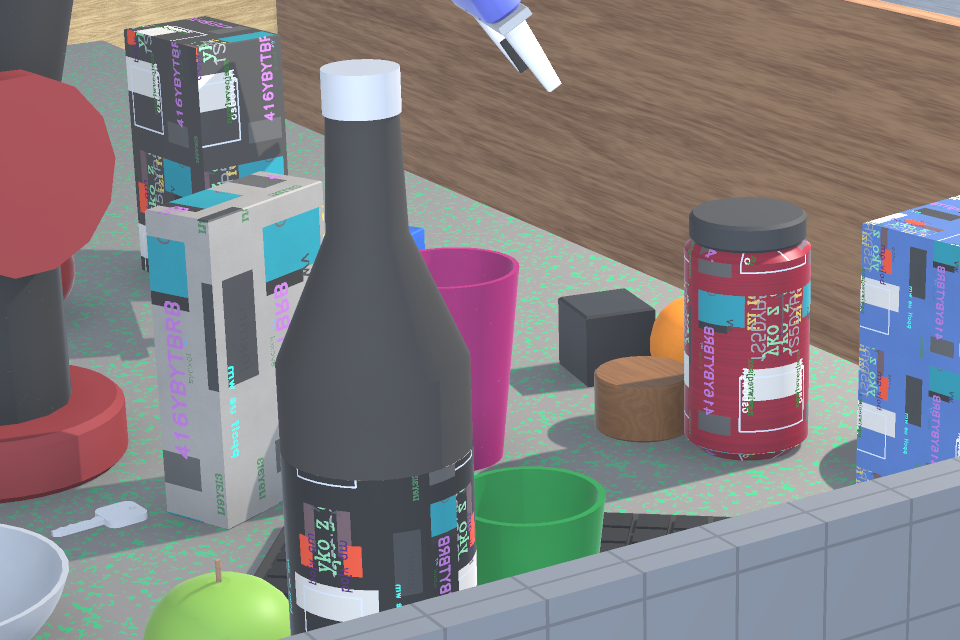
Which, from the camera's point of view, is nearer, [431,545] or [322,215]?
[431,545]

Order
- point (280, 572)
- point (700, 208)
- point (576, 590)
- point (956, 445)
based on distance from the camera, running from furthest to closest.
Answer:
point (700, 208), point (280, 572), point (956, 445), point (576, 590)

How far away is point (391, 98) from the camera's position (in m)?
0.862

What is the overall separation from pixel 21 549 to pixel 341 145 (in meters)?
0.355

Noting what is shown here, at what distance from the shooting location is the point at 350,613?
89.7 centimetres

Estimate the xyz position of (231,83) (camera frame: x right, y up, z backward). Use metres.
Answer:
(-0.168, 0.160, -1.567)

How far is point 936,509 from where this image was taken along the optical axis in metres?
0.768

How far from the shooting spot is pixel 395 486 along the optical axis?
2.888 feet

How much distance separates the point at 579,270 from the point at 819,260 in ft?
0.828

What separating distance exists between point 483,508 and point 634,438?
0.296 m

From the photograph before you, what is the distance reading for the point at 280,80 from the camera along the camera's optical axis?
1.591 metres

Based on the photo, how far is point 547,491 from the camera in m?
1.041

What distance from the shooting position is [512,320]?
1274mm

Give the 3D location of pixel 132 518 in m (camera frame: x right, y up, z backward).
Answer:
(-0.184, -0.105, -1.227)

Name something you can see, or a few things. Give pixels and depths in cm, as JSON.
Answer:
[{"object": "box", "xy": [227, 336], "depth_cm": 119.0}, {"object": "cylinder", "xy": [640, 399], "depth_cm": 131.1}]

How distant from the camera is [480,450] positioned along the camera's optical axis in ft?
4.210

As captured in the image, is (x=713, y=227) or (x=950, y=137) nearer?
(x=713, y=227)

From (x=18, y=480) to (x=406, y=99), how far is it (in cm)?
116.0
